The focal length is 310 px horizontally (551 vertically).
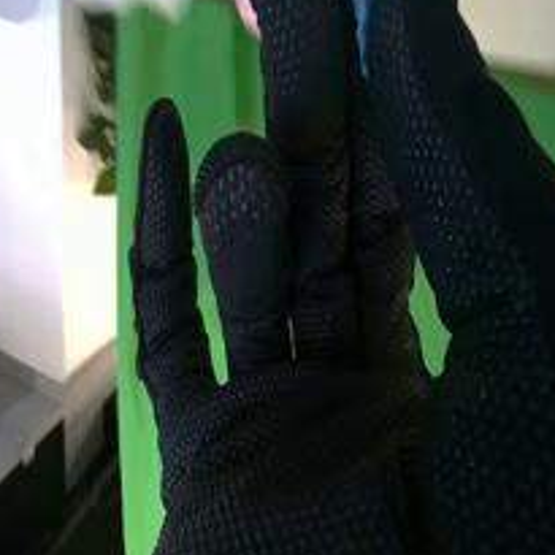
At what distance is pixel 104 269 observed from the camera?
3.346 meters

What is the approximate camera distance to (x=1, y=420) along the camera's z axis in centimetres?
292.3

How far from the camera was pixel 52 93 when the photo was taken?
8.705 feet

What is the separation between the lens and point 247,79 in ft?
2.412

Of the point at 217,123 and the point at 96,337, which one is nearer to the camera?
the point at 217,123

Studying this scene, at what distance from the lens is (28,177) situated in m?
2.803

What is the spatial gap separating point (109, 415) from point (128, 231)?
3457mm

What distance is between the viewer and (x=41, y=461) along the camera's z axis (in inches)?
119.02

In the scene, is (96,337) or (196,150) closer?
(196,150)

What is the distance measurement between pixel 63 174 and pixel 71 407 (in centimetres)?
140.6

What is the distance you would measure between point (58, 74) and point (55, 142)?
334 millimetres

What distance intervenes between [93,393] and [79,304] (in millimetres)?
681

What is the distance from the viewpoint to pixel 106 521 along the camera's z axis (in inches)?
115.65

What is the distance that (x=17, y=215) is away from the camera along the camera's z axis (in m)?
2.877

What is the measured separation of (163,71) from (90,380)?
3339 mm

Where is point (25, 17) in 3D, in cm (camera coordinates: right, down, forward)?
(-202.6, -117.7, 244.5)

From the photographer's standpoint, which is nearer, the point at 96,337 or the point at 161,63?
the point at 161,63

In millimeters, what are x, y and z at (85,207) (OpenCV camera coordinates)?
(-1894, -391, 3012)

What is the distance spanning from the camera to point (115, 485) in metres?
3.151

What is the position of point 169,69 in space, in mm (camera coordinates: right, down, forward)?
(-276, -299, 773)

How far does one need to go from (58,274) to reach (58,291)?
9.5cm
